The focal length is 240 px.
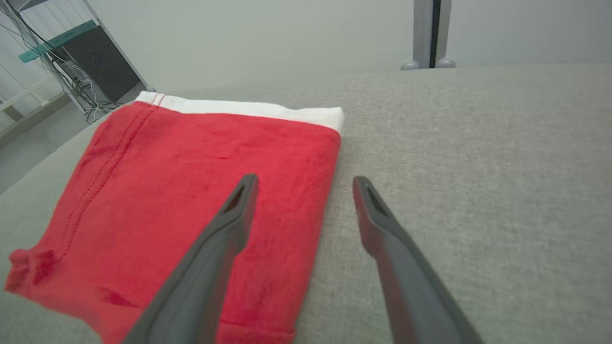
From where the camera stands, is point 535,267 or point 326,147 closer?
point 535,267

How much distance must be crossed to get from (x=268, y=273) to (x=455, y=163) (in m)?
0.131

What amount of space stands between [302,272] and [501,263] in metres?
0.092

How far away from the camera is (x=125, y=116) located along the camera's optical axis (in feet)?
0.521

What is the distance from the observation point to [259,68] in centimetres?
68.5

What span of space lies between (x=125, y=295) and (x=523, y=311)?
17.1 centimetres

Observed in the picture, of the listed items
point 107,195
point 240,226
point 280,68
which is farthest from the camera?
point 280,68

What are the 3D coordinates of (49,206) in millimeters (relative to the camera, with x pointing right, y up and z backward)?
(-298, -40, -268)

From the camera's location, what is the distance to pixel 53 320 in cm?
15.6

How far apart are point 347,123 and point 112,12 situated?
969 millimetres

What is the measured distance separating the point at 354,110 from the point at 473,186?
12.5 cm

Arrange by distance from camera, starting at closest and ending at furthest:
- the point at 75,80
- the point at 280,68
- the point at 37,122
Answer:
1. the point at 280,68
2. the point at 75,80
3. the point at 37,122

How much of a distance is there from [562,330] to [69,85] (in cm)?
239.7

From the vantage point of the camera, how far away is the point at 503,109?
0.181m

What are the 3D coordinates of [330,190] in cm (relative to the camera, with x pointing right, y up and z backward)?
(1.7, -1.3, -16.4)

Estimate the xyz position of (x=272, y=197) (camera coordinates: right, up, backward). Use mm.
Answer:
(-18, -14, -132)

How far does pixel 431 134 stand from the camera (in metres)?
0.179

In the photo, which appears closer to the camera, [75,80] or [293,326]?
[293,326]

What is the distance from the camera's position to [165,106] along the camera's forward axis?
16.8 centimetres

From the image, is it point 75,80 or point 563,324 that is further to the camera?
point 75,80

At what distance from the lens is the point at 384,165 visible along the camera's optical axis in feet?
0.550

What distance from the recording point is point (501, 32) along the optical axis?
0.424m

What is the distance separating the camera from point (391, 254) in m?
0.071
